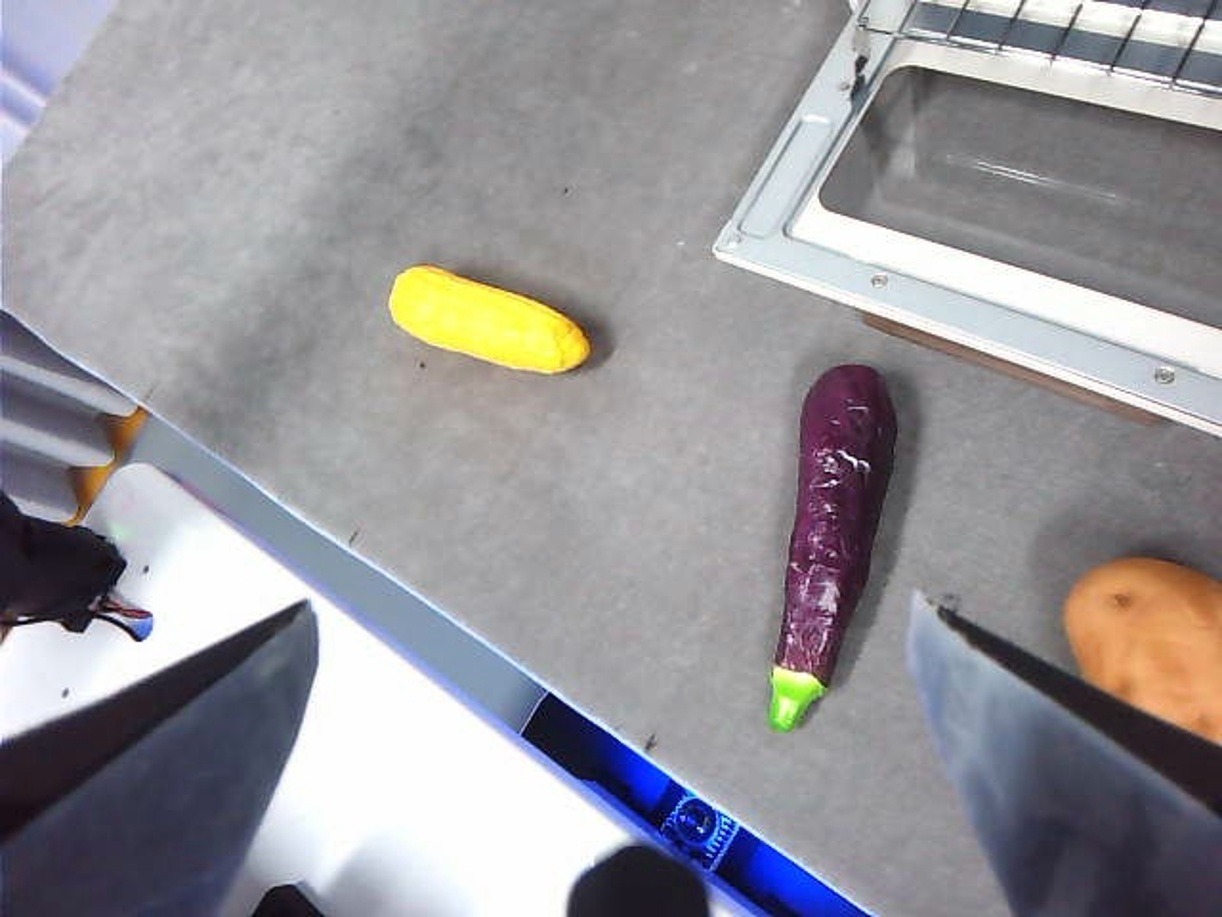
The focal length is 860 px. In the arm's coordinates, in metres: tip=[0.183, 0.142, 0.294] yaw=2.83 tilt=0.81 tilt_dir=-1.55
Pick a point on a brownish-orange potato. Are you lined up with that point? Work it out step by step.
Brownish-orange potato: at (1142, 619)
Spot straight below the gripper: (826, 744)
Gap right in the image ≈ 0.120 m
Gap up in the image ≈ 0.038 m
Image right, in the arm's axes = (cos(yaw), sin(yaw)) = (cos(2.83), sin(2.83)) = (-0.952, 0.307)
Image up, in the arm's axes = (-sin(yaw), cos(yaw)) = (-0.307, -0.952)
Move = gap right · image right + gap up · image up = 0.120 · (-0.952, 0.307) + 0.038 · (-0.307, -0.952) = (-0.126, 0.001) m
Target = tip + move = (0.183, 0.142) + (-0.126, 0.001) = (0.057, 0.143) m
Distance to move = √((-0.126)² + 0.001²) = 0.126 m
Lined up (within 0.02 m)? 0.126 ≥ 0.02, so no
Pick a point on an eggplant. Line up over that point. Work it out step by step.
Eggplant: at (846, 444)
Spot straight below the gripper: (826, 744)
Gap right in the image ≈ 0.023 m
Gap up in the image ≈ 0.123 m
Image right, in the arm's axes = (cos(yaw), sin(yaw)) = (cos(2.83), sin(2.83)) = (-0.952, 0.307)
Image up, in the arm's axes = (-sin(yaw), cos(yaw)) = (-0.307, -0.952)
Move = gap right · image right + gap up · image up = 0.023 · (-0.952, 0.307) + 0.123 · (-0.307, -0.952) = (-0.060, -0.110) m
Target = tip + move = (0.183, 0.142) + (-0.060, -0.110) = (0.123, 0.032) m
Distance to move = √((-0.060)² + (-0.110)²) = 0.125 m
Lined up to begin with (within 0.02 m)? 0.125 ≥ 0.02, so no
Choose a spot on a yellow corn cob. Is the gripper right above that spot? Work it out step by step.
Yellow corn cob: at (455, 314)
Spot straight below the gripper: (826, 744)
Gap right in the image ≈ -0.184 m
Gap up in the image ≈ 0.228 m
Image right, in the arm's axes = (cos(yaw), sin(yaw)) = (cos(2.83), sin(2.83)) = (-0.952, 0.307)
Image up, in the arm's axes = (-sin(yaw), cos(yaw)) = (-0.307, -0.952)
Move = gap right · image right + gap up · image up = -0.184 · (-0.952, 0.307) + 0.228 · (-0.307, -0.952) = (0.105, -0.274) m
Target = tip + move = (0.183, 0.142) + (0.105, -0.274) = (0.288, -0.132) m
Distance to move = √(0.105² + (-0.274)²) = 0.293 m
Lined up (within 0.02 m)? 0.293 ≥ 0.02, so no
